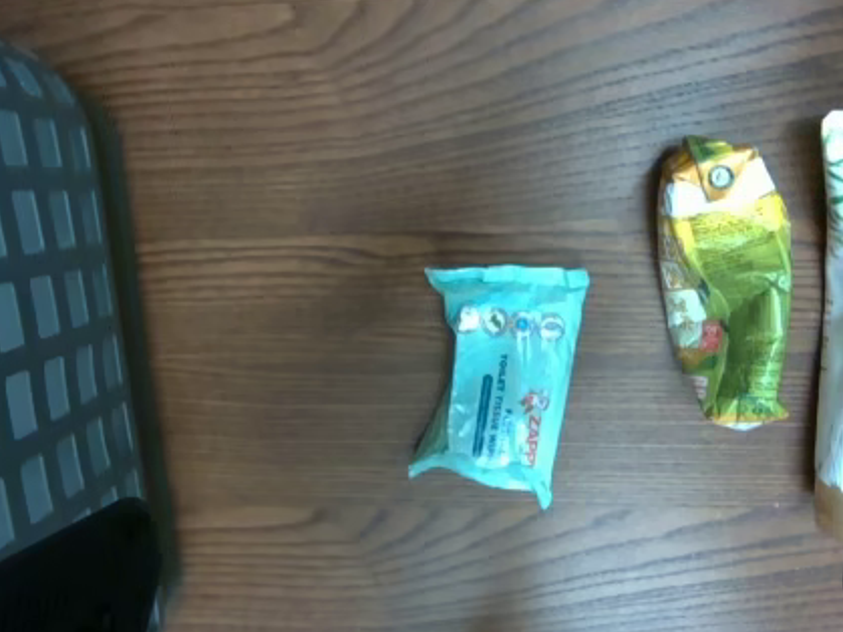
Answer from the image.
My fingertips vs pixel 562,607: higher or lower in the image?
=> higher
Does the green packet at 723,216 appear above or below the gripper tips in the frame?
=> above
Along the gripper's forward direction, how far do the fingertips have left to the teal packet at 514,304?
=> approximately 236 millimetres
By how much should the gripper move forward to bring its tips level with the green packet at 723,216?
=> approximately 210 millimetres
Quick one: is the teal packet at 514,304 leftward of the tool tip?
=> no
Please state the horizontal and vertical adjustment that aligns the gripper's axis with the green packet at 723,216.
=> 105 millimetres right, 21 millimetres down
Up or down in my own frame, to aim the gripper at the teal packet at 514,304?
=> down
